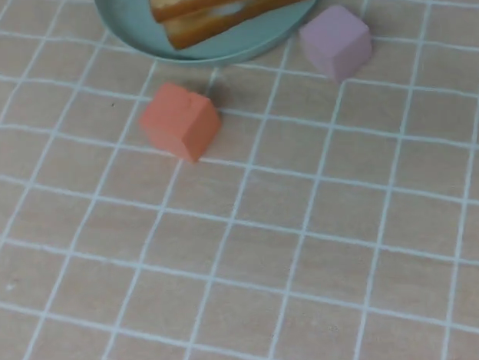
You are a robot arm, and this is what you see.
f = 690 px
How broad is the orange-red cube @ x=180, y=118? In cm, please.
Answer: 4.9 centimeters
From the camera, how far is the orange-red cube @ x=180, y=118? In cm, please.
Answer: 45.9 centimeters
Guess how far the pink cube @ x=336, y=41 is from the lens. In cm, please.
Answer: 47.4 centimeters
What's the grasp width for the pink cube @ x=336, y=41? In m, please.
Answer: 0.047 meters
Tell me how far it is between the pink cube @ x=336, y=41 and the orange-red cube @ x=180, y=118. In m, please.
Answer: 0.117 meters
